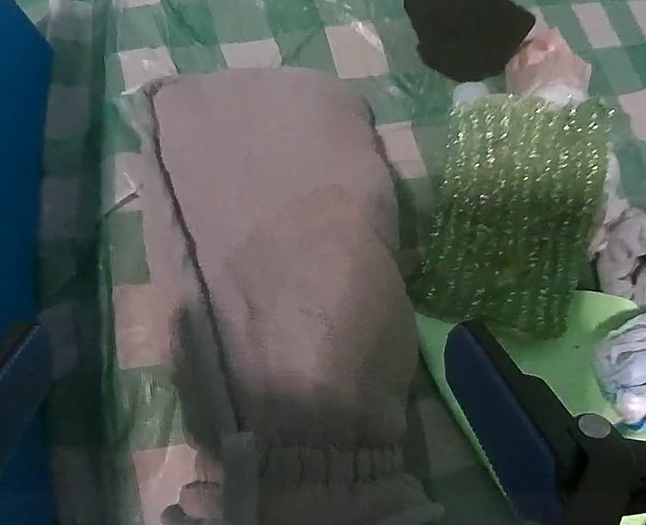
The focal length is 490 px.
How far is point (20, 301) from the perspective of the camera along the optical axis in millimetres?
172

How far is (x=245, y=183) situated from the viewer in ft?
0.594

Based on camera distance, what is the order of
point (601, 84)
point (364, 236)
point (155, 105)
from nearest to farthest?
1. point (364, 236)
2. point (155, 105)
3. point (601, 84)

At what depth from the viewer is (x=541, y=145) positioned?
7.52 inches

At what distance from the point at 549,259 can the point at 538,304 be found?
19 millimetres

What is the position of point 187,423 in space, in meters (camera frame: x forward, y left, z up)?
(0.176, 0.050, -0.064)

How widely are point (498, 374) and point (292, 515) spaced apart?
0.230 feet

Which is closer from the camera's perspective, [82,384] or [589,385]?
[82,384]

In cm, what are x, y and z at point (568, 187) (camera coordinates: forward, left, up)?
(18.3, -10.3, 2.7)

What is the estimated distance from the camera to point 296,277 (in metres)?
0.166

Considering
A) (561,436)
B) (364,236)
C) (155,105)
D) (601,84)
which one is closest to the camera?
(561,436)

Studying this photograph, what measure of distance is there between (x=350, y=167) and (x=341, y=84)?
51mm

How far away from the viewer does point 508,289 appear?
0.651ft

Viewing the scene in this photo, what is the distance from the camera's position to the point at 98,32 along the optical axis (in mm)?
223

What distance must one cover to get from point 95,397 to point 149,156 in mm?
108

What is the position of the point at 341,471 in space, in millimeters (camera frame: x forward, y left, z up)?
(135, -7, -62)

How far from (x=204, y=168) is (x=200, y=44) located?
88 millimetres

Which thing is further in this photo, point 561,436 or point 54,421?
point 54,421

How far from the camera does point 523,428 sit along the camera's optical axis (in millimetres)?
79

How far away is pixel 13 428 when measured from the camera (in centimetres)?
7.9

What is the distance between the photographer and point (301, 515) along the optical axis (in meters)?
0.123

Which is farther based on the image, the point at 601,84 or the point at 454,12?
the point at 601,84

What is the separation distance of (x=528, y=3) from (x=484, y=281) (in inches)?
7.36
